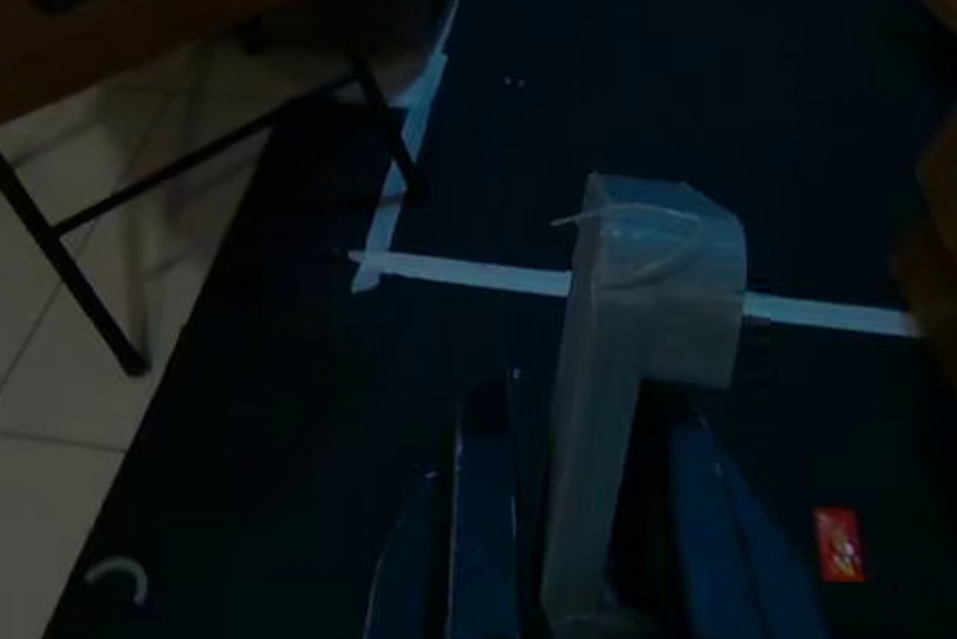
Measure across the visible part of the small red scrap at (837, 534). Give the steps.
Physical size: about 6.4 cm
Edge pixels: (834, 508), (843, 580)
Size in the image = sqrt((843 - 834)^2 + (580 - 508)^2) = 73 px
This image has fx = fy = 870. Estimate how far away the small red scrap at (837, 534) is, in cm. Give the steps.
Depth = focal length * physical size / size in the image = 870 * 6.4 / 73 = 76.3 cm
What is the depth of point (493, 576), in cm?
7.0
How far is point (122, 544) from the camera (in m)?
0.809
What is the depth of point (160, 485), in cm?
84.4
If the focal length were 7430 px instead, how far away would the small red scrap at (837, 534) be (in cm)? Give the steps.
Depth = focal length * physical size / size in the image = 7430 * 6.4 / 73 = 651.4 cm
